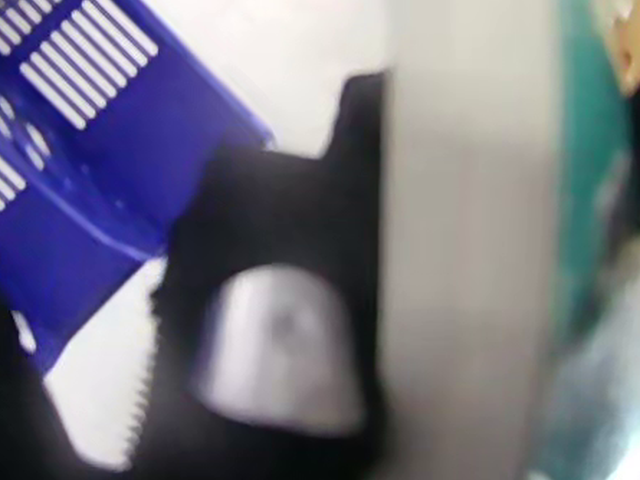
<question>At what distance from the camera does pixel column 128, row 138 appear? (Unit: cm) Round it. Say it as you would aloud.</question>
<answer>thirty-seven centimetres</answer>
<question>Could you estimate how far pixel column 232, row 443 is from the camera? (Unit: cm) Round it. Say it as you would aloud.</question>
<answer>six centimetres</answer>
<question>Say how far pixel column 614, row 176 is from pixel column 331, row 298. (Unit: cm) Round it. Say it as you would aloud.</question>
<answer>three centimetres</answer>
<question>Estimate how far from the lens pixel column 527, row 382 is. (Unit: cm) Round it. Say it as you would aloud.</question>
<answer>seven centimetres</answer>
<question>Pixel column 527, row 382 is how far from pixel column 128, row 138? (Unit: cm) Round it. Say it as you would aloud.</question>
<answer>thirty-two centimetres</answer>
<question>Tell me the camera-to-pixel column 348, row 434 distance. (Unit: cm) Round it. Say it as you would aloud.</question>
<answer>seven centimetres</answer>
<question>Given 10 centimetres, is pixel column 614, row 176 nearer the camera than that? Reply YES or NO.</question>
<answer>YES</answer>
